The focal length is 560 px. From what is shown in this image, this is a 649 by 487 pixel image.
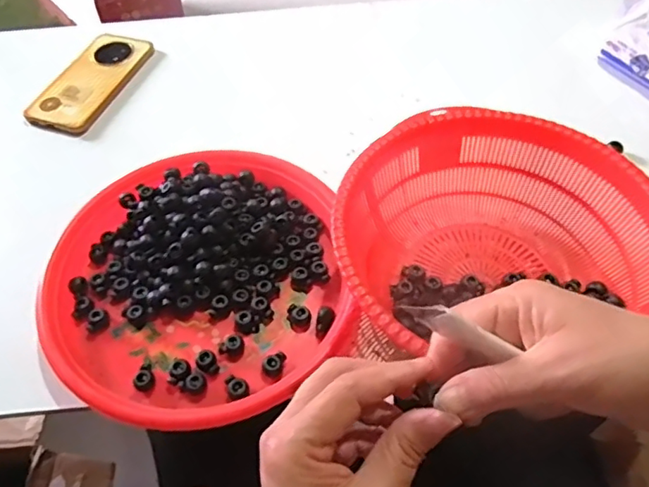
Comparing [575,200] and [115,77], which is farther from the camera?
[115,77]

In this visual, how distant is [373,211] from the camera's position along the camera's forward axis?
0.46 meters

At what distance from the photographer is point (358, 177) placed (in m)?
0.42

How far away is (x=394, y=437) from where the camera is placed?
0.25m

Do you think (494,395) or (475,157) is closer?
(494,395)

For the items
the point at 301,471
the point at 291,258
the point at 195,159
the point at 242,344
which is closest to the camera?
the point at 301,471

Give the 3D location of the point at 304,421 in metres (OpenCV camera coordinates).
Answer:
(-0.009, 0.079, 0.252)

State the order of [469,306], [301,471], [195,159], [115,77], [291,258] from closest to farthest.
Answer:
[301,471] < [469,306] < [291,258] < [195,159] < [115,77]

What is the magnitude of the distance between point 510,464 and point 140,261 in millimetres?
400

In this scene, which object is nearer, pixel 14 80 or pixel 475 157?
pixel 475 157

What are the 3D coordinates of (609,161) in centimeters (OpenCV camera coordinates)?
(21.6, -6.3, 42.9)

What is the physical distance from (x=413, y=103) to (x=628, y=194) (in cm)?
24.4

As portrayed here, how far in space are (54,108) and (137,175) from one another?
0.503 ft

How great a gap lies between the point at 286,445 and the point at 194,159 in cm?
33.0

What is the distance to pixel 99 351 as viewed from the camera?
16.75 inches

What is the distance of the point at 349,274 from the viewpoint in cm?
37.3

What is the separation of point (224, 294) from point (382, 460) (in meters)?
0.23

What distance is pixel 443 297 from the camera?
1.423ft

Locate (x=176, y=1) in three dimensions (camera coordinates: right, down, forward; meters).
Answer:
(-0.351, -0.574, 1.290)

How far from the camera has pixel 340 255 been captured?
1.249 ft

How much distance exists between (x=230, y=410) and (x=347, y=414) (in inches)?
6.45

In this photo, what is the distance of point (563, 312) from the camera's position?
259 mm

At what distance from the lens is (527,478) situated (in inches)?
21.71
